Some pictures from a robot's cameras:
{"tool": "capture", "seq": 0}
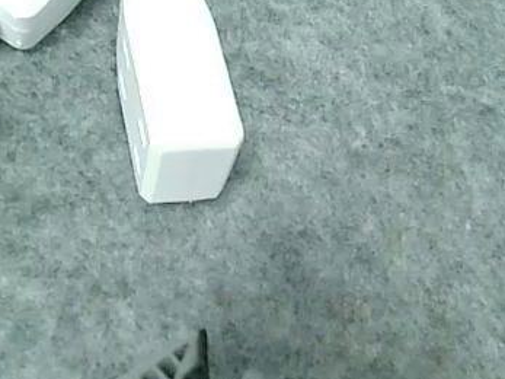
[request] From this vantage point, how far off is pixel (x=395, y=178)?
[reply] 0.202m
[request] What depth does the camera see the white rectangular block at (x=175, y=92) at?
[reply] 0.147m
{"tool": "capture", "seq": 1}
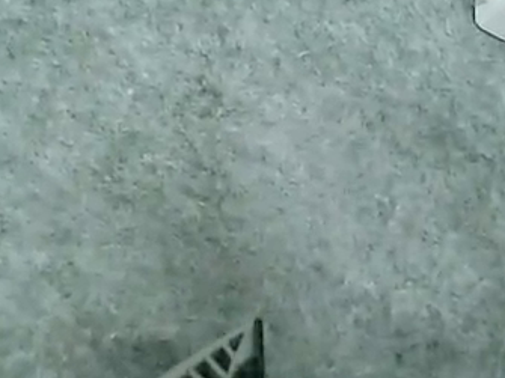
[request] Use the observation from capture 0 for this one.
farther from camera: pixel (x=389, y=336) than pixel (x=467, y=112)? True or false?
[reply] false
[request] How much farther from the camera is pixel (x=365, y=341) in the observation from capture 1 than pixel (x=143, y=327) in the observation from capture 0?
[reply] 0.037m
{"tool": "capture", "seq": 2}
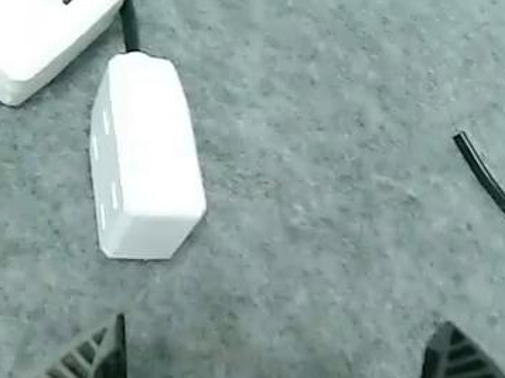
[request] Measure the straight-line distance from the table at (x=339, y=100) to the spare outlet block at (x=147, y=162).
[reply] 0.116m
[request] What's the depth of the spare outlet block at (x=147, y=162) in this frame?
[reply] 0.155m
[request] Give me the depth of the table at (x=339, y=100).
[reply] 0.252m
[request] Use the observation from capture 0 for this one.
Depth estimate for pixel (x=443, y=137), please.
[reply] 0.217m
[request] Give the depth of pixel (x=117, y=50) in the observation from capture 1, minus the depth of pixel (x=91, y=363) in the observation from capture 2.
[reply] 0.099m
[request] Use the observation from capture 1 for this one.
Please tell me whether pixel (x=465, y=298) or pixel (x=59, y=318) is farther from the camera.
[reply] pixel (x=465, y=298)
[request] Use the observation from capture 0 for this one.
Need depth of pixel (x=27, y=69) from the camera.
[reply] 0.170m
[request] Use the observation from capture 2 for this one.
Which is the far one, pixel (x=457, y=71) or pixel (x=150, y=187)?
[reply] pixel (x=457, y=71)
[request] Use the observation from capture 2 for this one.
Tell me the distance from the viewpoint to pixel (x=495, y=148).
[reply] 0.297m
